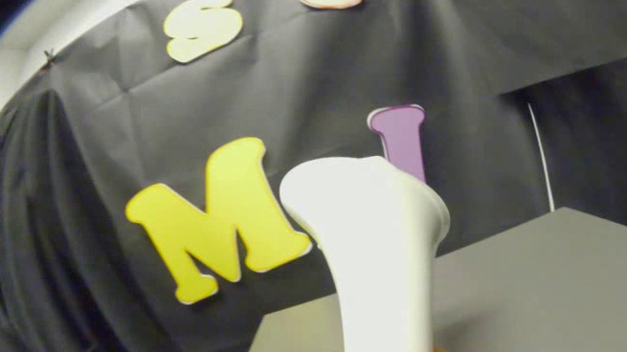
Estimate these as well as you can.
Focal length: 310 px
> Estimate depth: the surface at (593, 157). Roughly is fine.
412 mm
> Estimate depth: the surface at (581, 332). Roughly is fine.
137 mm
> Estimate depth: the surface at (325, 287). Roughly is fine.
672 mm
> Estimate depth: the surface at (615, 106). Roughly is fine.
324 mm
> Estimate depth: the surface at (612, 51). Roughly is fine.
261 mm
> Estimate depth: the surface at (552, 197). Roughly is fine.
562 mm
